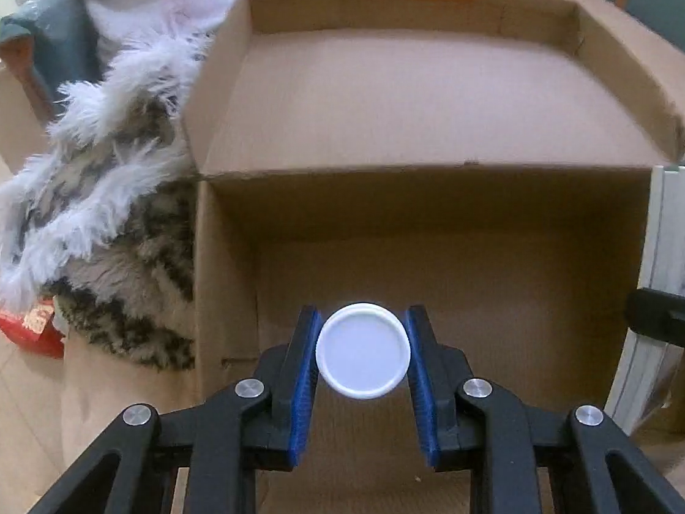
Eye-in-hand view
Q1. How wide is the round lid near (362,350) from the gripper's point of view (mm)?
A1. 24 mm

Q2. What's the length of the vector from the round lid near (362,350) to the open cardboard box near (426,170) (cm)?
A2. 10.1 cm

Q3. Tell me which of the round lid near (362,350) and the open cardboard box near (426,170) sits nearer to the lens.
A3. The round lid

